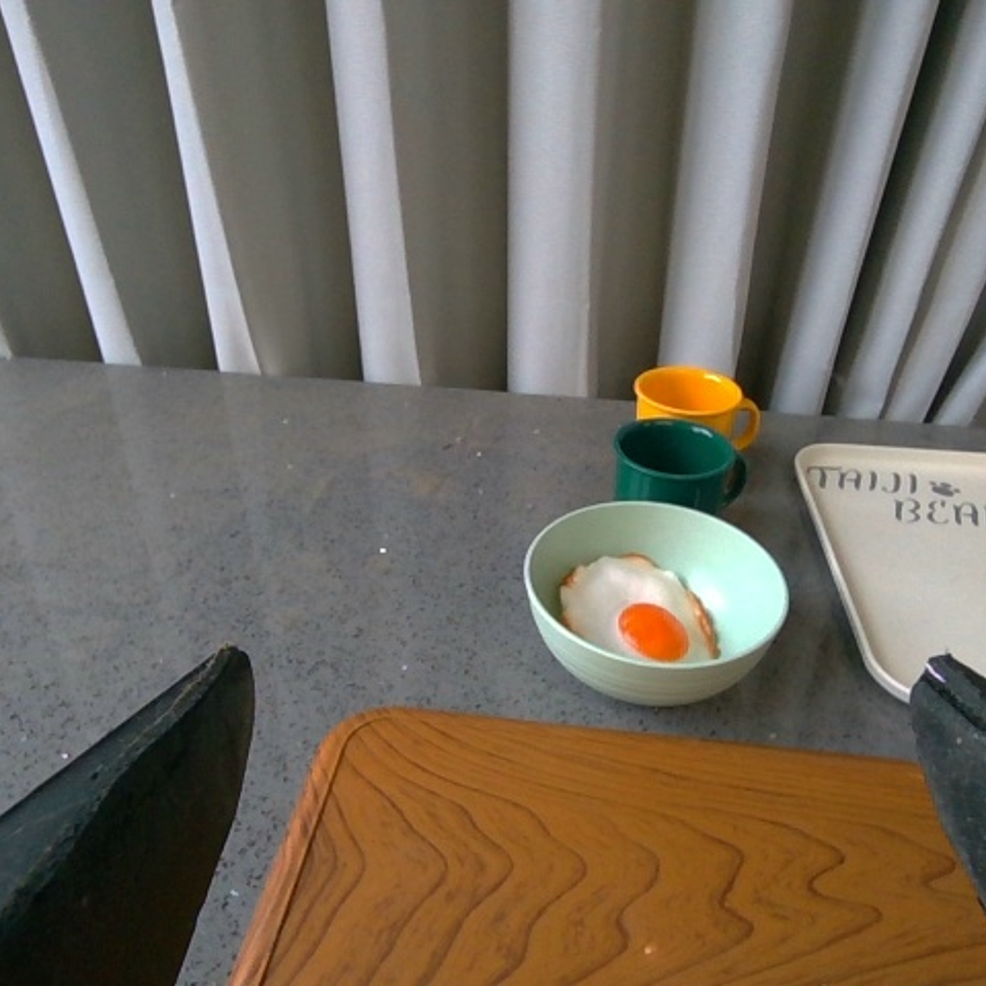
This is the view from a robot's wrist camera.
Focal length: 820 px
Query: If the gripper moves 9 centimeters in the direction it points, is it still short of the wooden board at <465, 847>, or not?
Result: yes
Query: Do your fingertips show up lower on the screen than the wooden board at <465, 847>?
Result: no
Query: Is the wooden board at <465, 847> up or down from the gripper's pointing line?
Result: down
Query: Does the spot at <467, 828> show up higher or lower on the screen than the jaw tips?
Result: lower
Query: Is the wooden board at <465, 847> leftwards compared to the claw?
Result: yes
